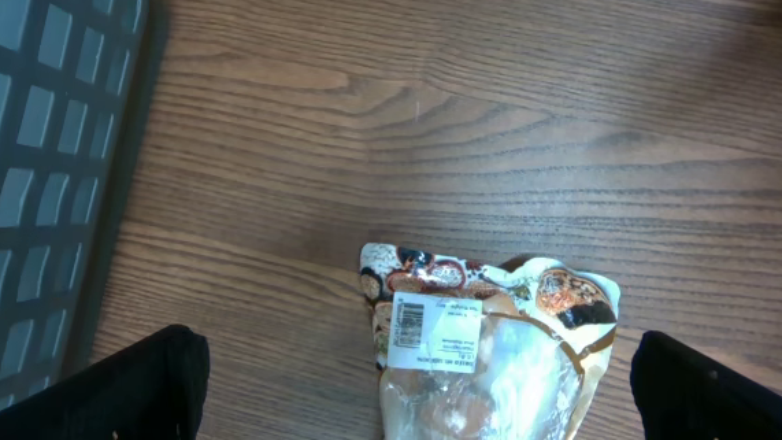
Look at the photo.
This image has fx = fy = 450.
Question: What does the white label at (434,322) measure across (m)?
Answer: About 0.048 metres

Question: The packet at (492,336) from the white label at (434,322), distance (m)?
Answer: About 0.033 metres

